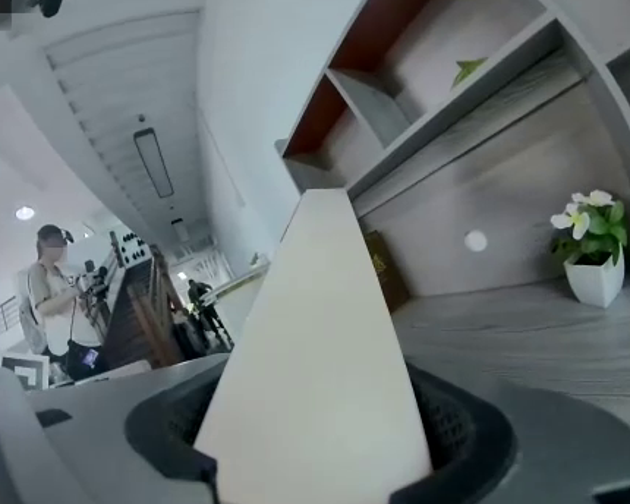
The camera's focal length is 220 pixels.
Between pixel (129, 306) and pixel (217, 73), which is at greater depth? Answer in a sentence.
Pixel (129, 306) is farther.
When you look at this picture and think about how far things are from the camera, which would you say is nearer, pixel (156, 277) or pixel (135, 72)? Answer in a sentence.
It looks like pixel (135, 72) is nearer.
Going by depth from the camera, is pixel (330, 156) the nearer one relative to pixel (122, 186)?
Yes.
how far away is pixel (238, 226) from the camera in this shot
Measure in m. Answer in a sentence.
It's 2.16 meters away.
